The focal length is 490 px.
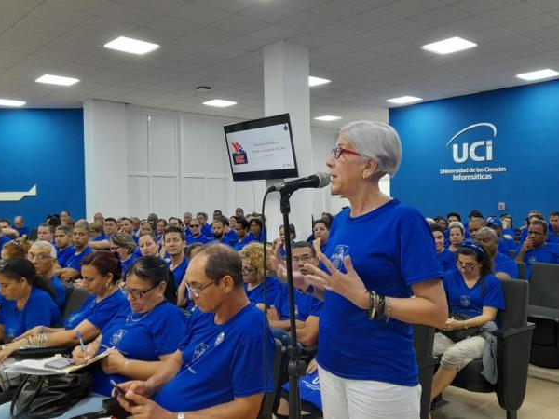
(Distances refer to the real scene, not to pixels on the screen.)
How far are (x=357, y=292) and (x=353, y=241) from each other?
0.71 feet

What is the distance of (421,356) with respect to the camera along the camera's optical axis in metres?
2.55

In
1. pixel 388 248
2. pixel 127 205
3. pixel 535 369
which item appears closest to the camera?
pixel 388 248

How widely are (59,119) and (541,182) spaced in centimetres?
1078

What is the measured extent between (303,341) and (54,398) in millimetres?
1293

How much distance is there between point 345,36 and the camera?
674 centimetres

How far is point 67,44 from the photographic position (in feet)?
22.7

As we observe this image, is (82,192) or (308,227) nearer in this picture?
(308,227)

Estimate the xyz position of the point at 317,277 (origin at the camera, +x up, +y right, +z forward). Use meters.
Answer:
(-0.17, 0.10, 1.25)

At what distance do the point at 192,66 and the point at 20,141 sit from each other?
5.82 m

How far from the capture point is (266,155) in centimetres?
743

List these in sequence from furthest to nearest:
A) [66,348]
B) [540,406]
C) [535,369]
[535,369]
[540,406]
[66,348]

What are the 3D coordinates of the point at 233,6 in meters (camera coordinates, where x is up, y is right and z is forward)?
(2.32, -0.53, 5.62)

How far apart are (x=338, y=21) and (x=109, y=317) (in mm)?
4880

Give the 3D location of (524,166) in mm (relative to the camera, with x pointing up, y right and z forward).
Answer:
(875, 4961, 9828)

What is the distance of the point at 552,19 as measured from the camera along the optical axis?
6.15m

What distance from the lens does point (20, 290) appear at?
2990 millimetres

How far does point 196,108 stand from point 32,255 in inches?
359

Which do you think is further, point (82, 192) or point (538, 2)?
point (82, 192)

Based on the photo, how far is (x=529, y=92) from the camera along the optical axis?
31.8 feet

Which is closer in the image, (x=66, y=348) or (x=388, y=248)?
(x=388, y=248)

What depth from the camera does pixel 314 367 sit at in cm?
266

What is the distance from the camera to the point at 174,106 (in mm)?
12059
